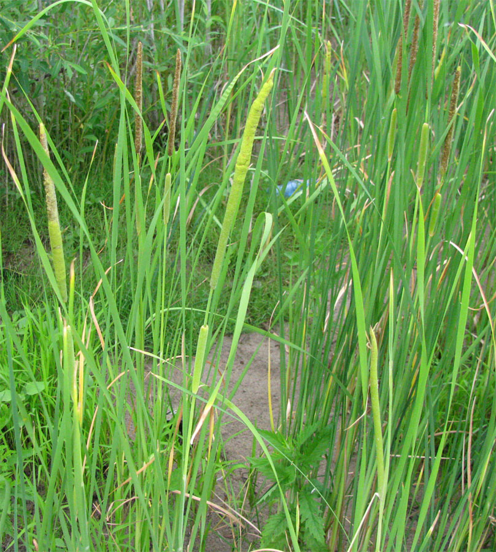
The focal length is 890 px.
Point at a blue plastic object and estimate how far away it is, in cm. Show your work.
Position in the image: (291, 187)
Edges: (279, 191), (309, 181)
Apparent span = sqrt((309 - 279)^2 + (191 - 181)^2) = 32 px
Real span ≈ 10.6 cm
Depth = focal length * real span / apparent span = 890 * 10.6 / 32 = 294.8 cm
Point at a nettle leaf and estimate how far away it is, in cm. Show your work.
Position in the image: (312, 519)
Edges: (304, 494), (320, 545)
Apparent span = sqrt((320 - 304)^2 + (545 - 494)^2) = 53 px
Real span ≈ 10.1 cm
Depth = focal length * real span / apparent span = 890 * 10.1 / 53 = 169.6 cm
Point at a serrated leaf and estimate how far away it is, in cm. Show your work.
Position in the image: (274, 531)
Edges: (269, 546), (281, 510)
Apparent span = sqrt((281 - 269)^2 + (546 - 510)^2) = 38 px
Real span ≈ 7.3 cm
Depth = focal length * real span / apparent span = 890 * 7.3 / 38 = 171.0 cm
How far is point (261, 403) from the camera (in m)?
2.407
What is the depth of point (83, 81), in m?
2.985
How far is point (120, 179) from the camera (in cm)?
144.8
